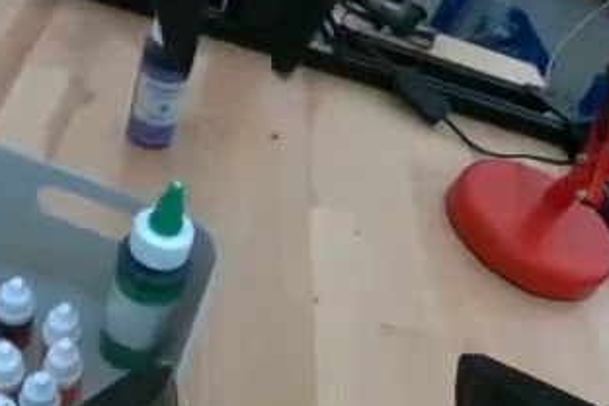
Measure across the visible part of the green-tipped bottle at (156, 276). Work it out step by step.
Actual size ≈ 3.3 cm
Edges: (115, 267), (183, 283)
Size in the image = √((183 - 115)² + (283 - 267)²) = 70 px
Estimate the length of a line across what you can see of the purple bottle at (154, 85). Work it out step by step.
Actual size ≈ 3.2 cm
Edges: (138, 82), (183, 92)
Size in the image = √((183 - 138)² + (92 - 82)²) = 46 px
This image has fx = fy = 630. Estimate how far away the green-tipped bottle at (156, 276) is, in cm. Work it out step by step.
Depth = focal length × actual size / size in the image = 630 × 3.3 / 70 = 29.7 cm
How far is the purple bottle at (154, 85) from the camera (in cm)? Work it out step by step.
Depth = focal length × actual size / size in the image = 630 × 3.2 / 46 = 43.8 cm
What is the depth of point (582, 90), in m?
2.851
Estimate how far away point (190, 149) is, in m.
0.477
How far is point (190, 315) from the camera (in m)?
0.314
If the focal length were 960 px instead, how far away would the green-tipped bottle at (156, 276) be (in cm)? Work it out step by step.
Depth = focal length × actual size / size in the image = 960 × 3.3 / 70 = 45.3 cm
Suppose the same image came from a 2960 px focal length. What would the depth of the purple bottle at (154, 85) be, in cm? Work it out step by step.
Depth = focal length × actual size / size in the image = 2960 × 3.2 / 46 = 205.9 cm
